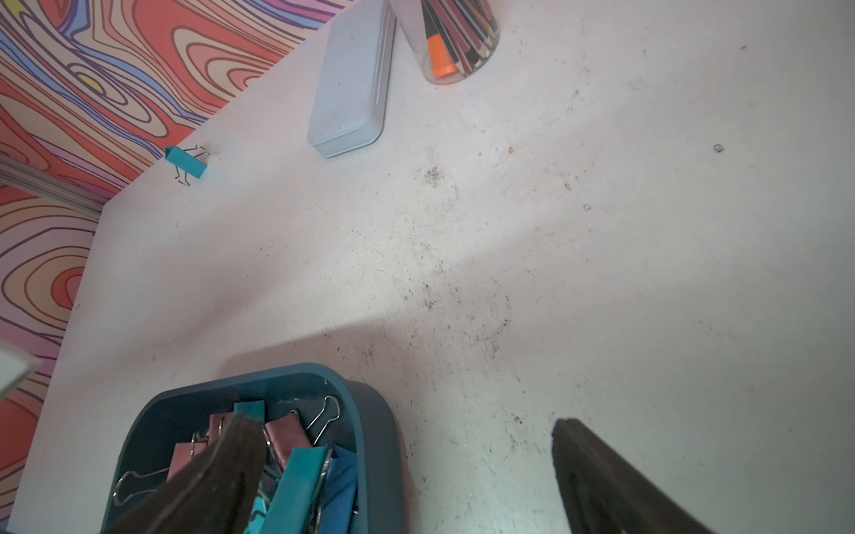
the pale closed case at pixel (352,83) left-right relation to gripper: Left.
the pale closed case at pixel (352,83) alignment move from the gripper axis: 72 millimetres to the left and 110 millimetres up.
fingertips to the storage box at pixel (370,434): 94 millimetres.
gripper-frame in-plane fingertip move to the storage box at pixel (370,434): 26 millimetres to the left and 73 millimetres down.
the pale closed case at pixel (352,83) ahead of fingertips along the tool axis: 327 millimetres.
